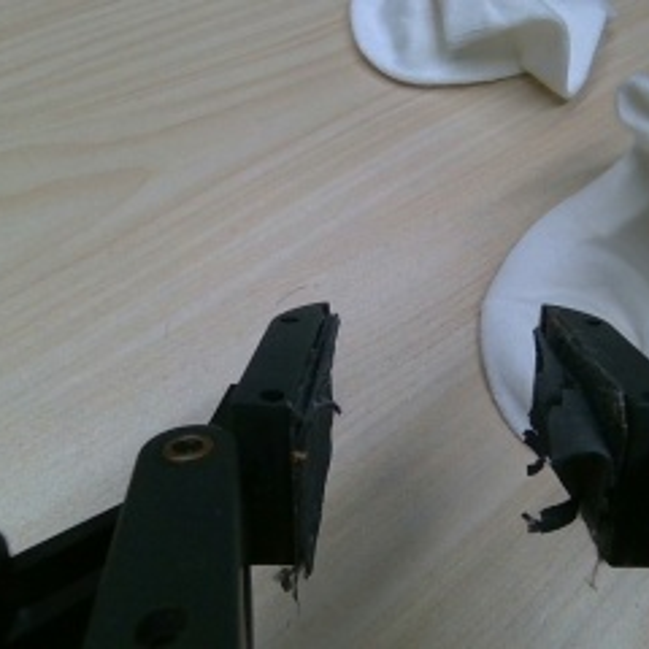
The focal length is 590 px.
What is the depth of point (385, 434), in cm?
13.6
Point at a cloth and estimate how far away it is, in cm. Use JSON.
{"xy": [431, 41], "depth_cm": 20.4}
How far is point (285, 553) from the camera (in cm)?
6.7
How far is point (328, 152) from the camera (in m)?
0.182
